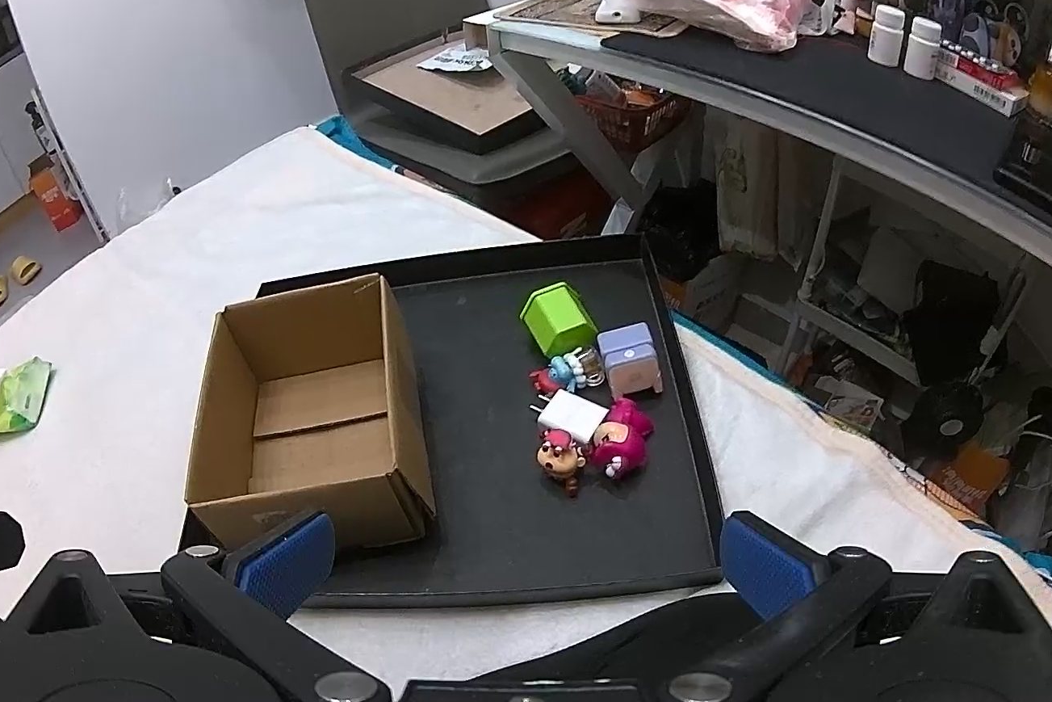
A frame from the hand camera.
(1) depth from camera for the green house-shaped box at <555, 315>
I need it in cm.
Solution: 48.8 cm
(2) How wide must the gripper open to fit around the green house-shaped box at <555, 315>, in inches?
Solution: 1.9 in
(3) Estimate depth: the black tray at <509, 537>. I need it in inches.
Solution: 16.4 in
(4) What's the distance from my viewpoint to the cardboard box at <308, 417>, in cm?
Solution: 48.7 cm
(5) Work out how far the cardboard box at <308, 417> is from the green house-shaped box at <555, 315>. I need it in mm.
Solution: 225 mm
